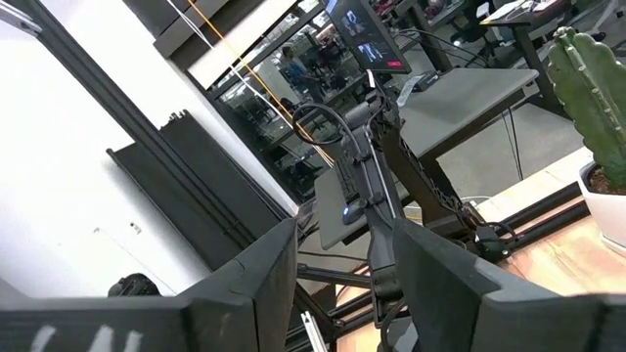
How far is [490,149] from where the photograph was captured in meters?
2.486

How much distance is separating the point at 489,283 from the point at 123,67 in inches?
154.51

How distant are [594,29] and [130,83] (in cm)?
441.1

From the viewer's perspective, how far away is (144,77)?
329.3 centimetres

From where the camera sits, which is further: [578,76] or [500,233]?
[500,233]

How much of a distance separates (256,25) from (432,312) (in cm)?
369.6

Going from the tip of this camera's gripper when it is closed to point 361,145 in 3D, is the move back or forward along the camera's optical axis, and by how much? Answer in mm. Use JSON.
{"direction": "forward", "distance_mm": 341}

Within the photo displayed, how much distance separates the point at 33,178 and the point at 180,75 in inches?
64.00

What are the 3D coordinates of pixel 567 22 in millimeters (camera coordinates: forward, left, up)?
(2902, -2313, 1433)

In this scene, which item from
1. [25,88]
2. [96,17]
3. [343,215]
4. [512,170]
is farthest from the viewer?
[96,17]

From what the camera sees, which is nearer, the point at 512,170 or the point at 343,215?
the point at 343,215

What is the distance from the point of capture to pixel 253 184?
331.9 cm

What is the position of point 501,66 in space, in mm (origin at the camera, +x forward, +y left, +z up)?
(3455, -2016, 1218)

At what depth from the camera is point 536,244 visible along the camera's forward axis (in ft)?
1.966

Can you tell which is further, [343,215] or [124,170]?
[124,170]

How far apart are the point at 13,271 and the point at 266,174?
91.45 inches

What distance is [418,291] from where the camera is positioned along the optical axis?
0.085 meters

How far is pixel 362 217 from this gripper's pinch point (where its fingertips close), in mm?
882

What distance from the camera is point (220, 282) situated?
2.47 inches

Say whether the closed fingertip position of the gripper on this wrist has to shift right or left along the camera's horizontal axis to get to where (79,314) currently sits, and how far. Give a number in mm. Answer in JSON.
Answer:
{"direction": "left", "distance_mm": 37}

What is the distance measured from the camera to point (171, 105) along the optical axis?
3394mm

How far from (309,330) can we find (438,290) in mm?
702

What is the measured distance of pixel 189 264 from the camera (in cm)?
308.6

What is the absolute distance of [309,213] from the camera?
3.460 meters

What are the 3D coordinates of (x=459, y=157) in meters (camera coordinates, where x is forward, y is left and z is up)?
(2.661, -1.189, 0.157)

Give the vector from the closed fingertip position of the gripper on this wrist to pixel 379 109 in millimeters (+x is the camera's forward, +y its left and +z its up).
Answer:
(364, -80, 119)

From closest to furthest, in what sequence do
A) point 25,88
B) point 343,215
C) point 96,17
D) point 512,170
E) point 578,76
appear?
1. point 578,76
2. point 343,215
3. point 512,170
4. point 25,88
5. point 96,17
